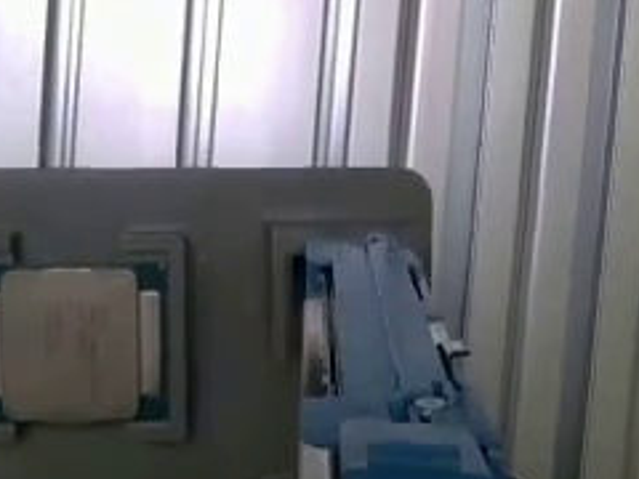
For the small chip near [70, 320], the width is 3.7 centimeters.
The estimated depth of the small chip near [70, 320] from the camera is 28.0 centimeters.
